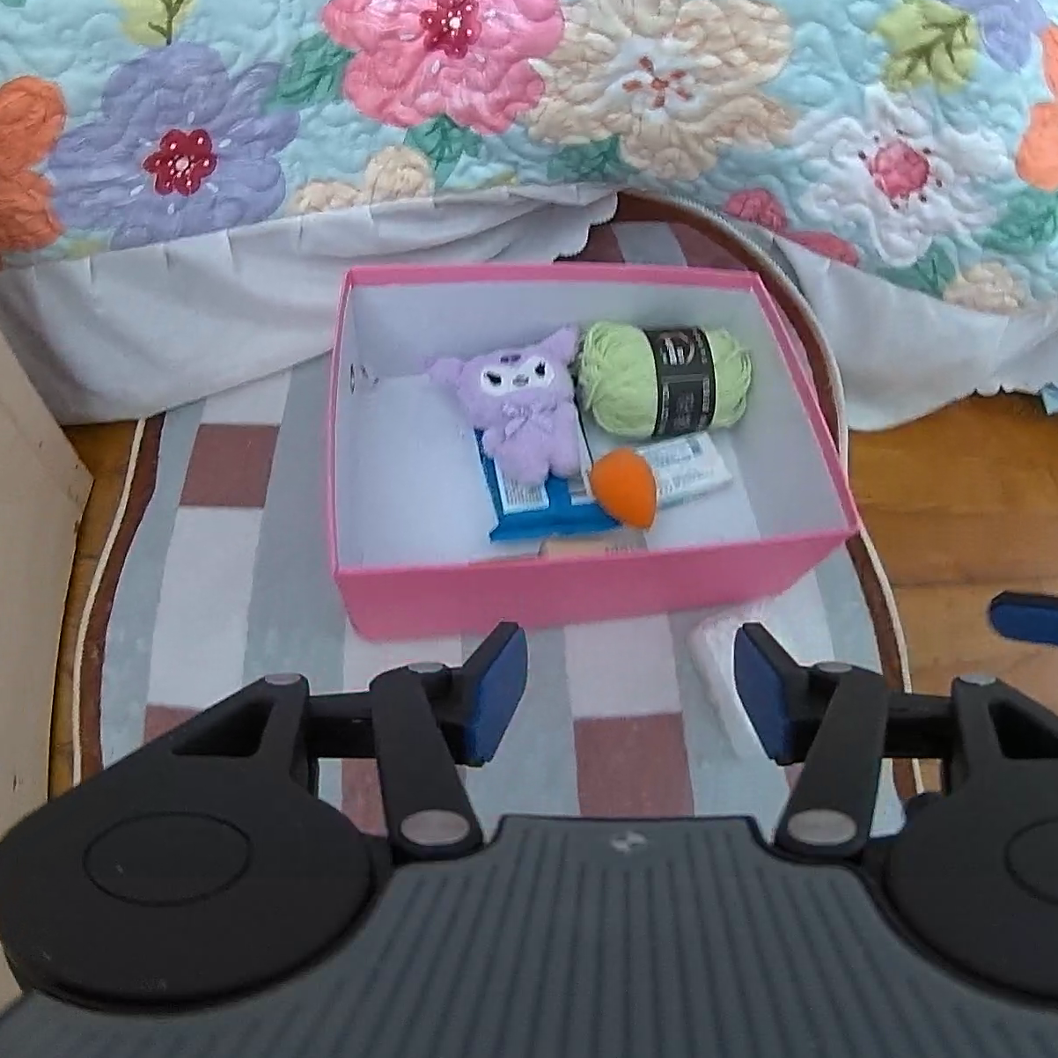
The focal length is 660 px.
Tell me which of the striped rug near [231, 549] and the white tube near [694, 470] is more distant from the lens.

white tube

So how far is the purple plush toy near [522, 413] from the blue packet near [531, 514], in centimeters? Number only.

6.4

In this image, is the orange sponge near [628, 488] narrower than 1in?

Nope.

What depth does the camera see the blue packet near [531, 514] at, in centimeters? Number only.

40.8

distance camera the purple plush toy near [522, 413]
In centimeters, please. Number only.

41.1

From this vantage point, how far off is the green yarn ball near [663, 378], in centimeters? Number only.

43.6

